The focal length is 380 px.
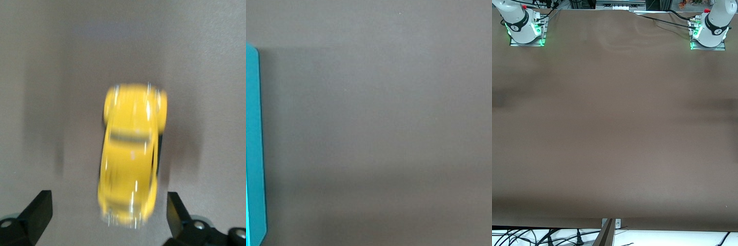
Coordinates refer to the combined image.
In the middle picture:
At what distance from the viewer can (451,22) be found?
583mm

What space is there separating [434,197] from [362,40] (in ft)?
0.907

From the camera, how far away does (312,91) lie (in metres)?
0.601

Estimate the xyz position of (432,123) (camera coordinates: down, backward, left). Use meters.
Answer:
(0.001, -0.599, -0.103)

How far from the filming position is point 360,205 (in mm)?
617

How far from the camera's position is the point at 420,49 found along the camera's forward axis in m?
0.589

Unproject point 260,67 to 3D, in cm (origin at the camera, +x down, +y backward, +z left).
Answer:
(-8.4, -60.1, 16.5)

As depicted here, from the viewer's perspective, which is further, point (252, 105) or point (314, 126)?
point (314, 126)

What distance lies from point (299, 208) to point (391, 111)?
0.705ft

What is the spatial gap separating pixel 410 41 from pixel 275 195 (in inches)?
12.79

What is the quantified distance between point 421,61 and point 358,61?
97mm

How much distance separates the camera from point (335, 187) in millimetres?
615

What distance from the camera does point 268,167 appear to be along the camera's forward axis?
61.5 centimetres

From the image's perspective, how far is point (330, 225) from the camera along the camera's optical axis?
622mm

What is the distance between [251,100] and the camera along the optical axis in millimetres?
556

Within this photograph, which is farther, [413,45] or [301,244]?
[301,244]
